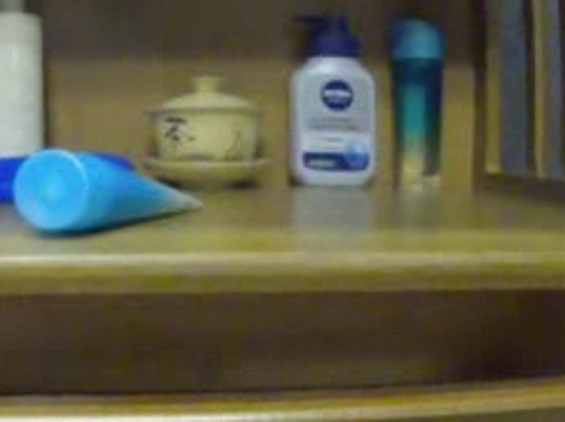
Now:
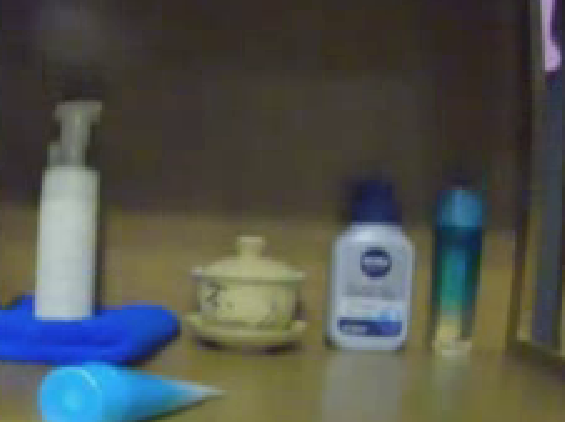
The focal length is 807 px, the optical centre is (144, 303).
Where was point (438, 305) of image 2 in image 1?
[402, 141]
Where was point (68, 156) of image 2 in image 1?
[7, 3]
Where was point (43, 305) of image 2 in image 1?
out of view
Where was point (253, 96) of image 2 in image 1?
out of view
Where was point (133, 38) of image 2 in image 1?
out of view
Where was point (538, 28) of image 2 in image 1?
out of view
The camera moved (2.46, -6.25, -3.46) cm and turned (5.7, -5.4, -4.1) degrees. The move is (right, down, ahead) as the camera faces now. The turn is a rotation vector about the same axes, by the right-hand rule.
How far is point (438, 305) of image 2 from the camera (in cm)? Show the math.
In image 1: (402, 141)
Lens distortion: too large to triangulate
Depth: about 58.7 cm
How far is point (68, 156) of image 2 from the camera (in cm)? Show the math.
In image 1: (7, 3)
Lens distortion: too large to triangulate
Depth: about 57.9 cm
